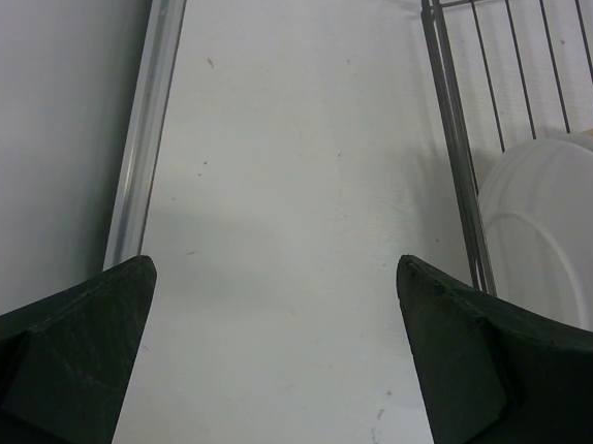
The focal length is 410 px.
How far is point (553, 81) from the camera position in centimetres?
37.9

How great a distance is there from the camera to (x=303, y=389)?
38.7cm

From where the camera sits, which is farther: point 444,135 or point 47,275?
point 47,275

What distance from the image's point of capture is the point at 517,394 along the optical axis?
72 millimetres

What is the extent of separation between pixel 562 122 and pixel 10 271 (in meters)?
0.53

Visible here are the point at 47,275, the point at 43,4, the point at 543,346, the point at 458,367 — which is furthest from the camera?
the point at 47,275

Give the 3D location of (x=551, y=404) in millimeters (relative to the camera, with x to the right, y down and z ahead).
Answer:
(40, 28, 63)

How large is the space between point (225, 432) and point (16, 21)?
0.41m

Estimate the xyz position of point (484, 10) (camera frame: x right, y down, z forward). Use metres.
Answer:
(0.179, -0.202, 0.384)

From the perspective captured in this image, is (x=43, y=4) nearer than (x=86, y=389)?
No

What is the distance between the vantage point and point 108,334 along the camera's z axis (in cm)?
11.1

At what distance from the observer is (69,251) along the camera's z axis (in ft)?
1.45

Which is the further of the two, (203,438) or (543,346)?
(203,438)

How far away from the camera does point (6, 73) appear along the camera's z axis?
1.064ft

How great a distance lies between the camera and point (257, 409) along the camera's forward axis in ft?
1.28

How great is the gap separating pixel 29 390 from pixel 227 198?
322 millimetres

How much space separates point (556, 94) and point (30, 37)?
1.568ft

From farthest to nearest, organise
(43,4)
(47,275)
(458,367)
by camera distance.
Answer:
1. (47,275)
2. (43,4)
3. (458,367)

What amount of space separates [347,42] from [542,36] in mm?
183

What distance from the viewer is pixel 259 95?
39.4 centimetres

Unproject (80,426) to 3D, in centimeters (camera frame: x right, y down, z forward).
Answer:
(-5.3, 5.0, 9.6)

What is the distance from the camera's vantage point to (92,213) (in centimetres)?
44.2

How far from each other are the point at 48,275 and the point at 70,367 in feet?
1.28
